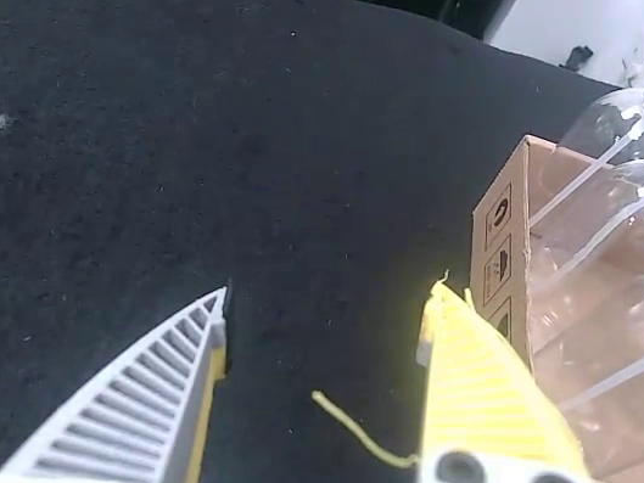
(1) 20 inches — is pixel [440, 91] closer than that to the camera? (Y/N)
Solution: Y
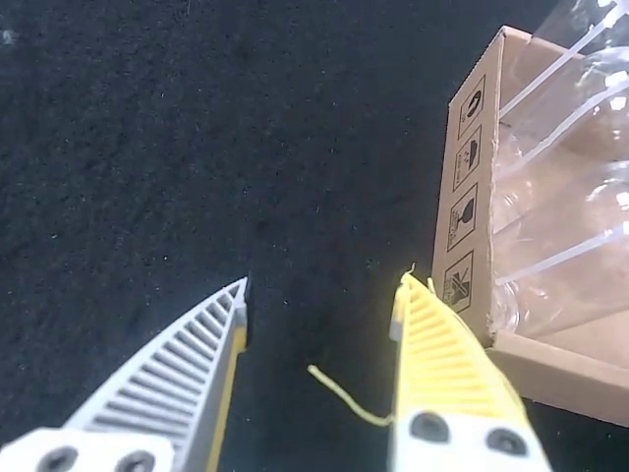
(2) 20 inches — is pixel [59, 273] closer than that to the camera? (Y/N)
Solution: Y
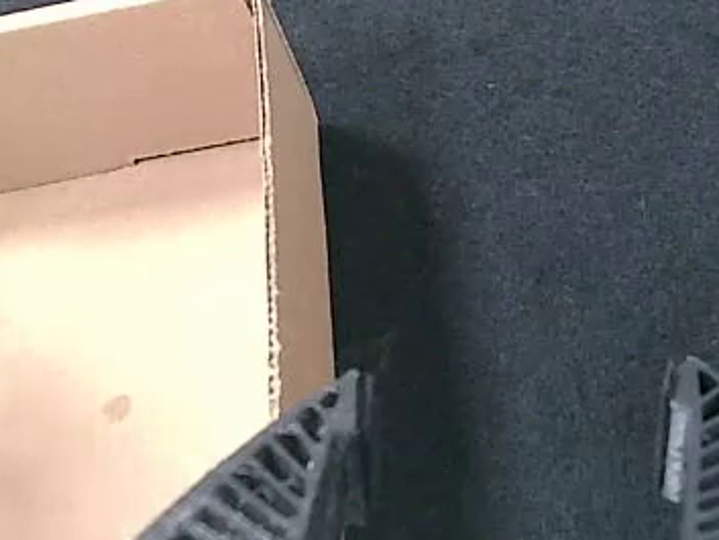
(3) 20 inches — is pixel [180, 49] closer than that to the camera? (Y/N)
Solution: Y
